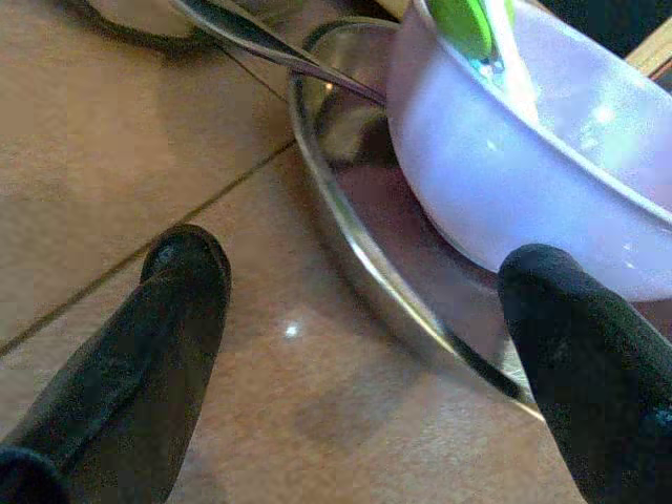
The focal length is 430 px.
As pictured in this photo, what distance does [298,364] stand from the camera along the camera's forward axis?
109mm

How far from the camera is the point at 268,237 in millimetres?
127

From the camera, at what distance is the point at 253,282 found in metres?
0.116

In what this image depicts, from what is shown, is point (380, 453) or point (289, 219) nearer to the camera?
point (380, 453)

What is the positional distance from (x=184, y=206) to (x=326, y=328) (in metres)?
0.053

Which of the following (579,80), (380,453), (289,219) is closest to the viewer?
(380,453)

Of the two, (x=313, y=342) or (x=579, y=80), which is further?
(x=579, y=80)

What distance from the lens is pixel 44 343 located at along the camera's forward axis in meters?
0.088

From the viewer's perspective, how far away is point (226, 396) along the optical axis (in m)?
0.097

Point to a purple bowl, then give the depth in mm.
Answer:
(526, 156), 91 mm

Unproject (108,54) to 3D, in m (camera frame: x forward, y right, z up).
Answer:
(0.139, -0.076, 0.067)

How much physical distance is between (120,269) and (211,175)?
0.042 meters

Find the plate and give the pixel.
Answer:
(347, 252)

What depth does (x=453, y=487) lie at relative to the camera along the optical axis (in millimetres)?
111

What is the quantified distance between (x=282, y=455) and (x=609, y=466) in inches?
2.54

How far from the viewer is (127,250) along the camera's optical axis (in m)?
0.107

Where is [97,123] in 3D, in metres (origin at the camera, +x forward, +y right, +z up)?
(0.123, -0.070, 0.039)

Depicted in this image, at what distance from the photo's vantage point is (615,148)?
0.173 meters

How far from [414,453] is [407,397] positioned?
0.047 ft
